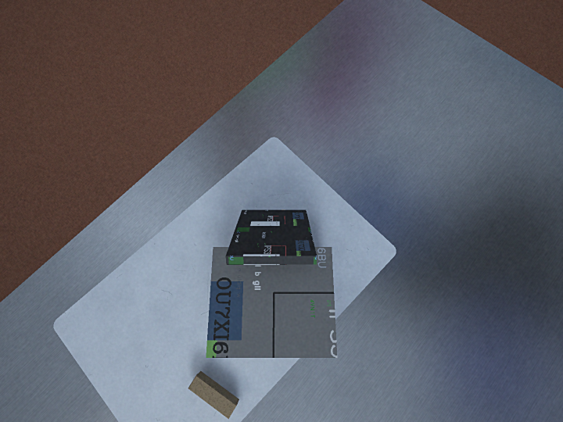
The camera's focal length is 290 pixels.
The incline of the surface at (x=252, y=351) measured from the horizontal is 0°.
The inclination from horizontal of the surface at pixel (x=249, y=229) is 53°.
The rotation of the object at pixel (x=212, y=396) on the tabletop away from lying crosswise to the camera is 32°.
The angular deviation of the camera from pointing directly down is 16°.
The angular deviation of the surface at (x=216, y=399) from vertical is 90°.
